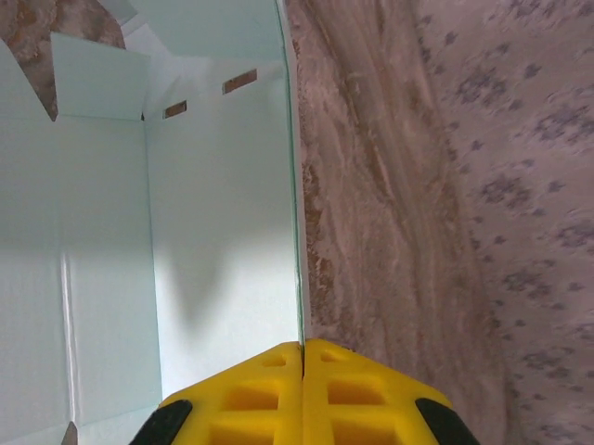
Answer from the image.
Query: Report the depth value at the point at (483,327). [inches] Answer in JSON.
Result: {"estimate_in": 16.5}
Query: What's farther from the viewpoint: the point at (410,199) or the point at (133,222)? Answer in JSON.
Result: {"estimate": "point at (410,199)"}
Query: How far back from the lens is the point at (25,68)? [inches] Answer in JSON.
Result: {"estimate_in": 6.4}
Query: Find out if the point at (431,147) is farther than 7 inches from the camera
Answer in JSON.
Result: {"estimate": true}
